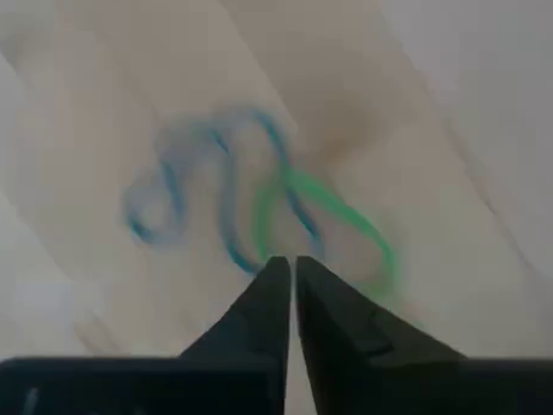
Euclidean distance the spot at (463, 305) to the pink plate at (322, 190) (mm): pink plate not visible
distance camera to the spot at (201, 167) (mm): 170
